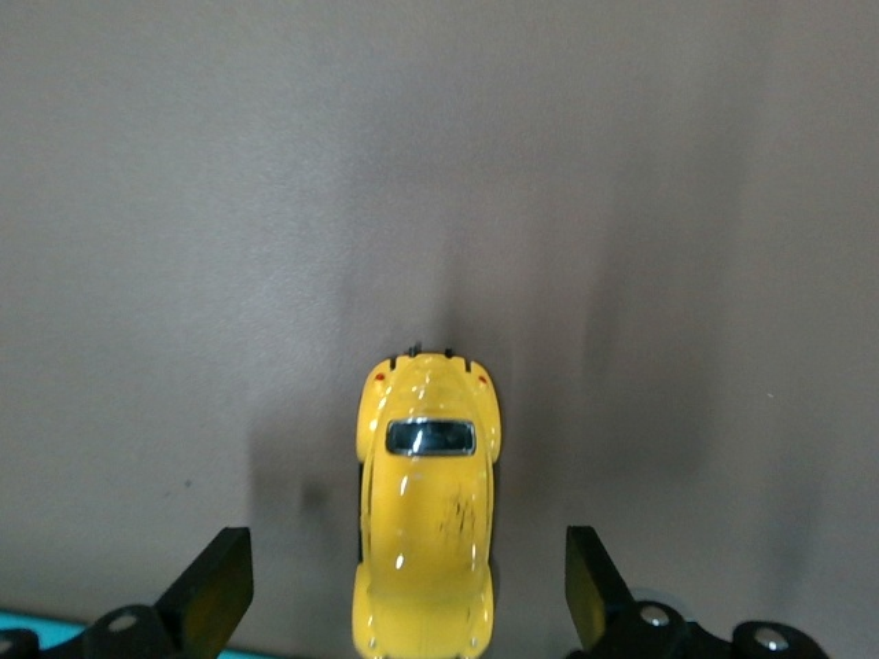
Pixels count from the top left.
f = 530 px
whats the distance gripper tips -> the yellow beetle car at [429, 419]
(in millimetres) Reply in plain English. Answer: The separation between the fingertips and the yellow beetle car at [429, 419] measures 41 mm.
